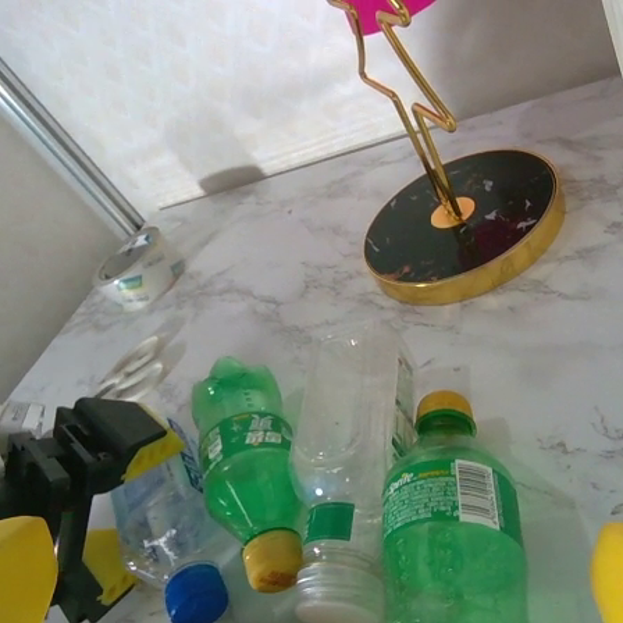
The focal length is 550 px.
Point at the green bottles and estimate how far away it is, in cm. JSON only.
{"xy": [452, 556], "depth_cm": 21.1}
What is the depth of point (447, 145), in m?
0.531
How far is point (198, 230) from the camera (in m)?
0.716
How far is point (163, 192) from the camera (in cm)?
83.2
